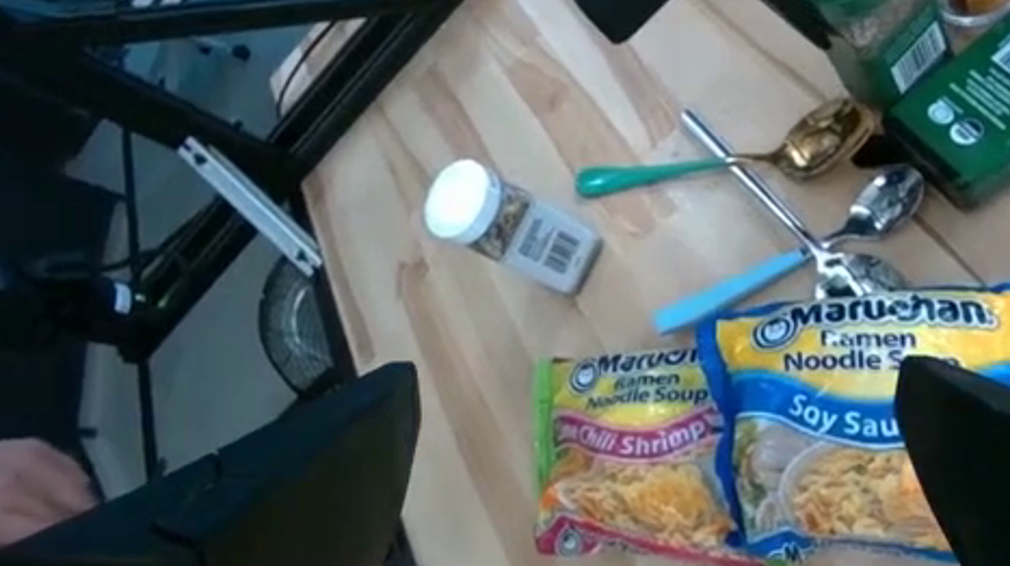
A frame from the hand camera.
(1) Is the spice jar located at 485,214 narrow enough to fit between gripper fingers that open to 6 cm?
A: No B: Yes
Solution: B
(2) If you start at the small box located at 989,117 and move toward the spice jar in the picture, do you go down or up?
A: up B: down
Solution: B
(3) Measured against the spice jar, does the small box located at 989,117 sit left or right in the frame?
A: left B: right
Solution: B
